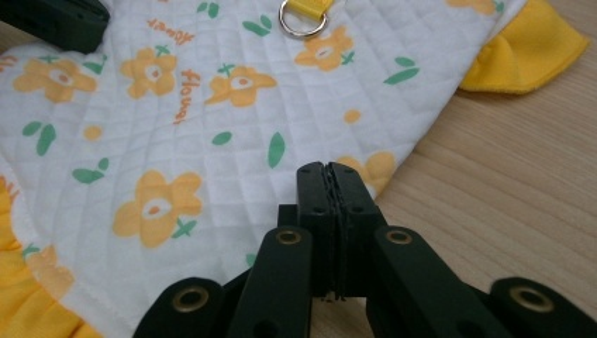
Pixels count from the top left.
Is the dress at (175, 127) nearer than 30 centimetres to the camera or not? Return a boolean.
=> True
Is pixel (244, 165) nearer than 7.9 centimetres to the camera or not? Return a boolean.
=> False
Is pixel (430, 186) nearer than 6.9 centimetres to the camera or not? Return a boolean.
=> False
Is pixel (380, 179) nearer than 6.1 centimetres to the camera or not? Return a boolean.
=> False
